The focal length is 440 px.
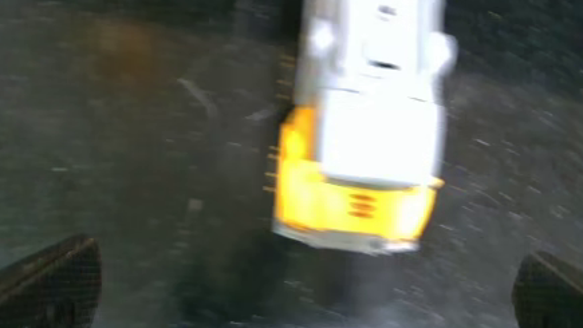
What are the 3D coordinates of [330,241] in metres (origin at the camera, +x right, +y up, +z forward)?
(0.015, -0.030, 0.169)

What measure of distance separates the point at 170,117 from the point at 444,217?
136mm

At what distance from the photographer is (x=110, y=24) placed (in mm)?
213

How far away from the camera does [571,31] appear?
23.1cm

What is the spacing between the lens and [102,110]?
20.3 centimetres

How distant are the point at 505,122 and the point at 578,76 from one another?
0.05 meters

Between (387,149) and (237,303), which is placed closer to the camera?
(387,149)

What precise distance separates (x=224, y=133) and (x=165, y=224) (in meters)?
0.05

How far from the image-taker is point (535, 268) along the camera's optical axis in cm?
9.2

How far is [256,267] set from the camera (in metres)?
0.19

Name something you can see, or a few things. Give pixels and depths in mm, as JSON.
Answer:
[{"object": "toy truck", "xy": [369, 125], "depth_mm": 138}, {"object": "black table", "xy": [28, 97], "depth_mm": 201}]

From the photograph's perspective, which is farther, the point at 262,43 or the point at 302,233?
the point at 262,43

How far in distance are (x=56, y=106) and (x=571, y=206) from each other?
0.25 m

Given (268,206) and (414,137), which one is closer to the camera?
(414,137)

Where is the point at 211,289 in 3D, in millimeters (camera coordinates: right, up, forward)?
(-34, -53, 188)

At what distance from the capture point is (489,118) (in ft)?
0.71

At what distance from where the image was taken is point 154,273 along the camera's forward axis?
18.8cm

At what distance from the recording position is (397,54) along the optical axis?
14.2 cm
